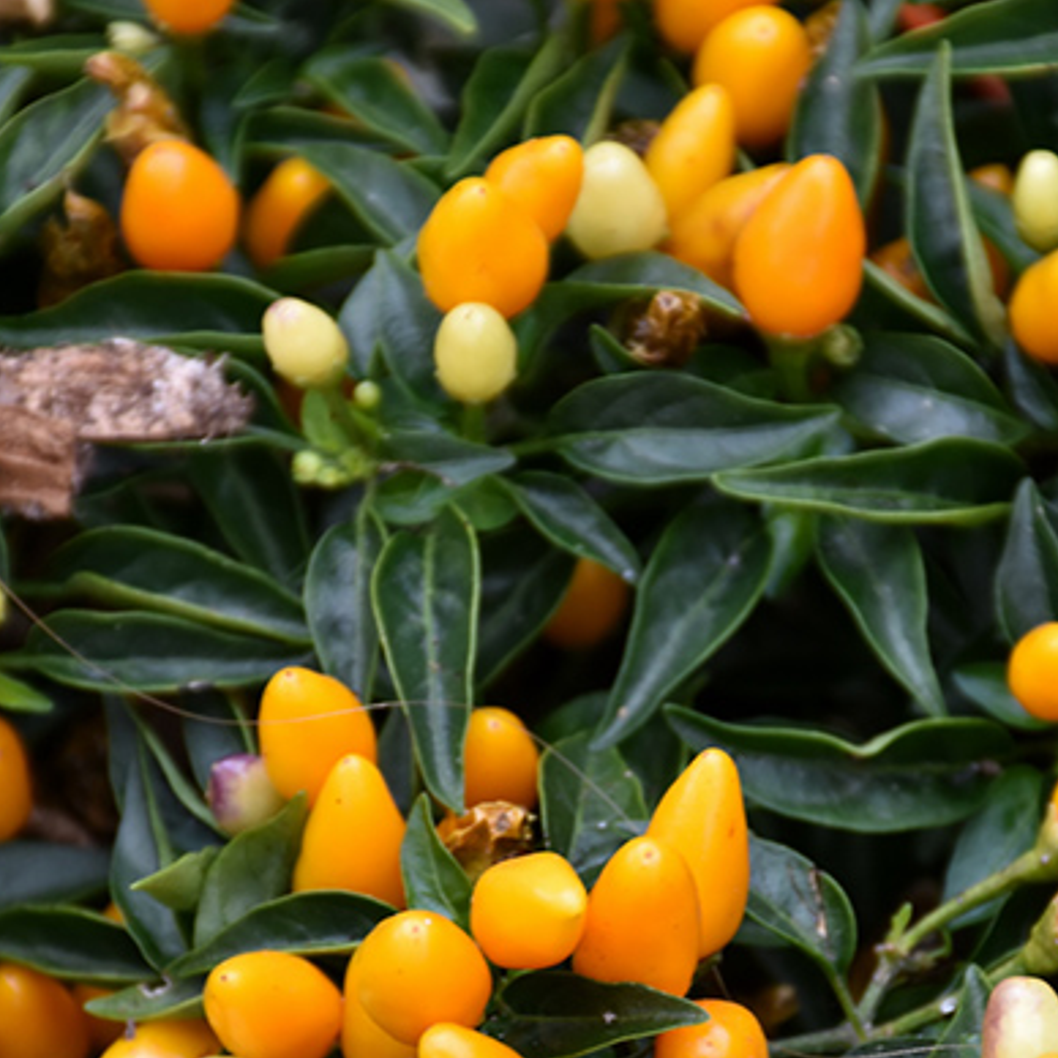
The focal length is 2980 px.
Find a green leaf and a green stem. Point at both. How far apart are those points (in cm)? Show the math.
Green leaf: at (854, 770), depth ~ 29.0 cm
Green stem: at (950, 917), depth ~ 28.3 cm
Offset across the image ~ 1.7 cm
Depth offset = 29.0 - 28.3 = 0.7 cm
Total distance = sqrt(offset across the image**2 + depth offset**2) = sqrt(1.7**2 + 0.7**2) = 1.8 cm
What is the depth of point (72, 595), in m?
0.300
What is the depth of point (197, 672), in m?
0.292
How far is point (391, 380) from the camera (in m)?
0.296
